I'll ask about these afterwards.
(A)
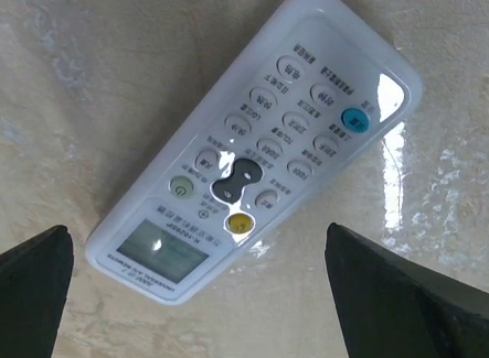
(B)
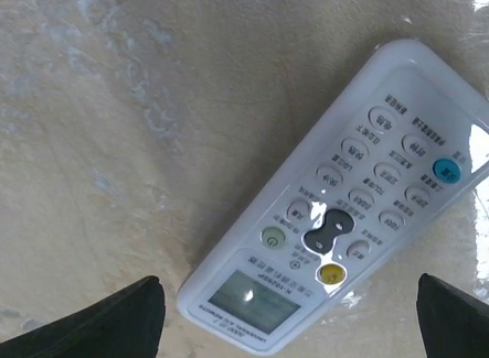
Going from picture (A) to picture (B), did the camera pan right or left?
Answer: left
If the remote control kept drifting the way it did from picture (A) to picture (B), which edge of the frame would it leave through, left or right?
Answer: right
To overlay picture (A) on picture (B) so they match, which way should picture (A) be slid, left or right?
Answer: right
